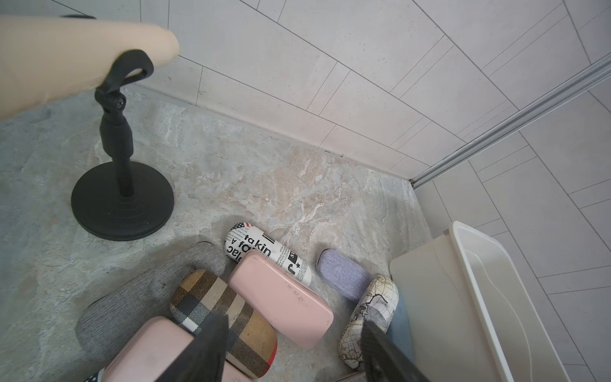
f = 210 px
Question: Compared with the spot now at the image centre, does the plaid case at column 202, row 295 slip out of the picture later or earlier when the camera turns left?
Answer: Later

Question: Does hugging the left side of the frame give less or more clearance from the black stand at column 122, row 199 than hugging the right side?
Answer: Less

